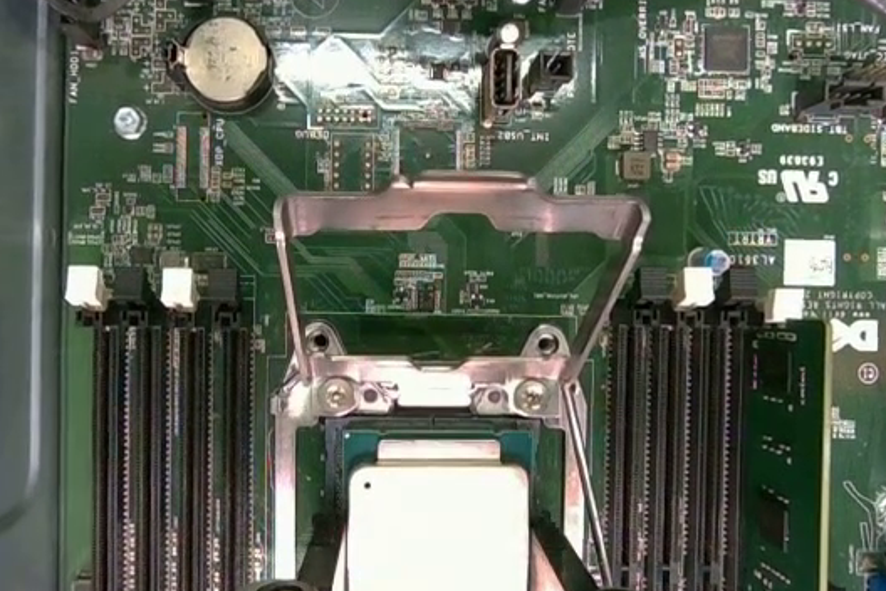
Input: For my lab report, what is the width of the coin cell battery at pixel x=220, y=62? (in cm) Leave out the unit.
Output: 2.3
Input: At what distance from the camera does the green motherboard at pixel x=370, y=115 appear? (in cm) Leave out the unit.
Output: 16.2
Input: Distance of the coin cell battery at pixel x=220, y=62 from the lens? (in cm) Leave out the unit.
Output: 15.5
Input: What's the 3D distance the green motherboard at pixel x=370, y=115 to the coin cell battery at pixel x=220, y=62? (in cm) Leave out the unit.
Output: 3.7
